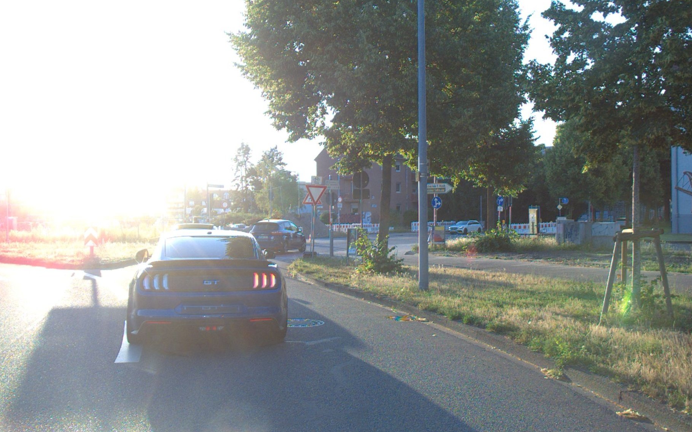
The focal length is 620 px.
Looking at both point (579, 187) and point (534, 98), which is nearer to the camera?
point (534, 98)

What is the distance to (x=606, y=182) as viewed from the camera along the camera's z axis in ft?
205

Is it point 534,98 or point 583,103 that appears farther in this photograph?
point 534,98

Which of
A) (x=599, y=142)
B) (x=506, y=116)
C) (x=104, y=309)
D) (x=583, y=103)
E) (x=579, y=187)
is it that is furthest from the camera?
(x=579, y=187)

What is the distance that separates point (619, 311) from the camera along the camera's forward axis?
8535 millimetres

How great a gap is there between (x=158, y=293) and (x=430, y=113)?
10.3 metres

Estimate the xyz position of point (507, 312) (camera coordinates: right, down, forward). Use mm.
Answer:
(2439, 1392, 9273)

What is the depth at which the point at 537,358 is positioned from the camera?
675 centimetres

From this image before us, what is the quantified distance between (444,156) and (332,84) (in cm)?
354

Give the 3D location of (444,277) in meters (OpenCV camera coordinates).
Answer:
(2.51, 1.49, 15.65)

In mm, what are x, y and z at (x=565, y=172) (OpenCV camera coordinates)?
(22046, -4152, 61573)

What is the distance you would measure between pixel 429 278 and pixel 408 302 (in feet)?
14.1

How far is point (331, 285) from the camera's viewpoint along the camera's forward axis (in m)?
14.4

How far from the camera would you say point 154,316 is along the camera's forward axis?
6711mm

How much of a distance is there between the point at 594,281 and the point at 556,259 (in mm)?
8348

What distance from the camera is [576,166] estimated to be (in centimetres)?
6111

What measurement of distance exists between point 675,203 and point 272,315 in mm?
46411

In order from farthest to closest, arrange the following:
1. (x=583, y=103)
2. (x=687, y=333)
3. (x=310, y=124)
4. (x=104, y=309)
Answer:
(x=310, y=124) > (x=104, y=309) > (x=583, y=103) > (x=687, y=333)

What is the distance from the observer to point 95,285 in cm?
1487

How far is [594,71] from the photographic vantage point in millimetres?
8806

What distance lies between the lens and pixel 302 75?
16.0 meters

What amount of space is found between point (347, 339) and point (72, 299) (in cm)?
690

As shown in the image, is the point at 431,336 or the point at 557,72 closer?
the point at 431,336
